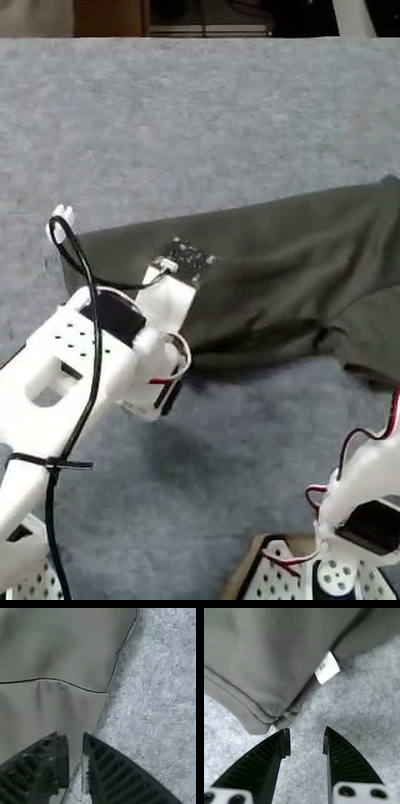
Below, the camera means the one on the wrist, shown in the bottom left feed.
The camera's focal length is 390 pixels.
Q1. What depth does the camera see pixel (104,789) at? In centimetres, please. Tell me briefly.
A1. The distance from the camera to pixel (104,789) is 10.9 cm.

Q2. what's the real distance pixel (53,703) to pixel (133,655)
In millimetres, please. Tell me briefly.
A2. The estimated distance from pixel (133,655) to pixel (53,703) is 56 mm.

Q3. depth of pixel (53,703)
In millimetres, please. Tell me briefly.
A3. In this image, the depth of pixel (53,703) is roughly 235 mm.

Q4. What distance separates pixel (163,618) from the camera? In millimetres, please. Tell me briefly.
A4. In camera coordinates, pixel (163,618) has a depth of 232 mm.

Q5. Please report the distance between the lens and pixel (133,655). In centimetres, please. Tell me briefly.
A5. Seen from the camera, pixel (133,655) lies at a depth of 23.5 cm.

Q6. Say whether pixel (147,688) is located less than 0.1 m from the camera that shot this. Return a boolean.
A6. false

